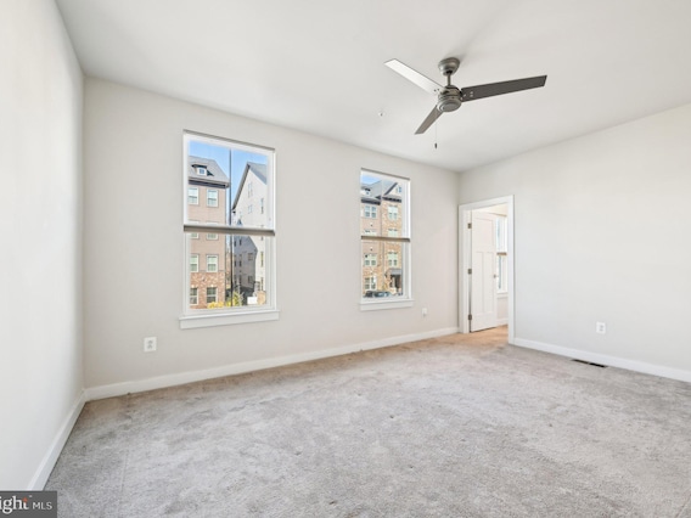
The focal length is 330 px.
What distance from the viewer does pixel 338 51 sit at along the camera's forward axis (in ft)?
8.17

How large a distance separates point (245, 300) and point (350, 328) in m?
1.42

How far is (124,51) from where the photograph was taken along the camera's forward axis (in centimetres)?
259

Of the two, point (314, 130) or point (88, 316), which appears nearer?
point (88, 316)

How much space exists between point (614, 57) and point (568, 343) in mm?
3190

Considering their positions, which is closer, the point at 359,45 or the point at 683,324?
the point at 359,45

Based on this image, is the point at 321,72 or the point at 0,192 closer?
the point at 0,192

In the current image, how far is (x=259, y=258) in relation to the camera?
12.5ft

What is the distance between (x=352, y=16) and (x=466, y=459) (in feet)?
9.40

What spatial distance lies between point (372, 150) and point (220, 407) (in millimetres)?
3575

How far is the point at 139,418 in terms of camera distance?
255 cm

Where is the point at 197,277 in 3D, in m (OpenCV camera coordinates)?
(-1.50, 0.19, 3.44)

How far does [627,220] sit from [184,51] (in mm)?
4651

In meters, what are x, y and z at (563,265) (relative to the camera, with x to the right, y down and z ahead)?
(2.83, 0.08, 4.12)

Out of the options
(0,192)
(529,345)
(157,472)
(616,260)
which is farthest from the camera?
(529,345)

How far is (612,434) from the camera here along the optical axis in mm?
2157

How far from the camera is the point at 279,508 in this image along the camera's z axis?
5.20 feet

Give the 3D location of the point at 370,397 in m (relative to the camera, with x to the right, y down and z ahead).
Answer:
(0.23, 1.22, 2.90)

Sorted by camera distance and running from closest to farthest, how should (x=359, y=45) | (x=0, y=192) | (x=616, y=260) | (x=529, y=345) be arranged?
(x=0, y=192)
(x=359, y=45)
(x=616, y=260)
(x=529, y=345)

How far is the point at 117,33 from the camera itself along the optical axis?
240 cm

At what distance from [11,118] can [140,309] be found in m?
1.95

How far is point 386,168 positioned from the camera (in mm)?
4743

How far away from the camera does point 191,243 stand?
341 cm
